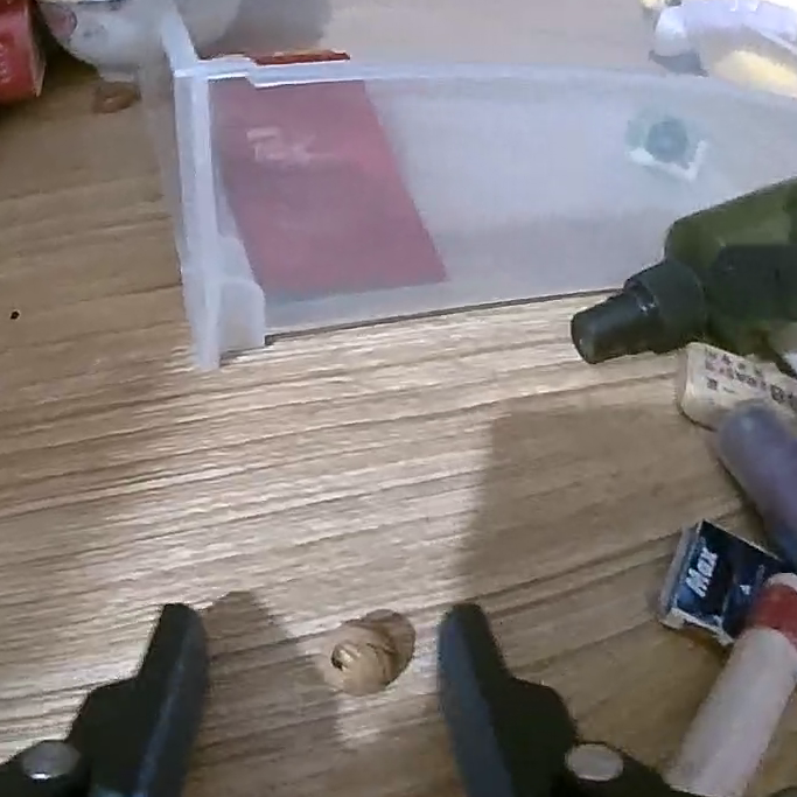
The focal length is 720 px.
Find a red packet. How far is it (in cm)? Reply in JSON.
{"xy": [321, 204], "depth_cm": 15.3}
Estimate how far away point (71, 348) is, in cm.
18.1
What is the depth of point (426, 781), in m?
0.11
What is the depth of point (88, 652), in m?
0.13
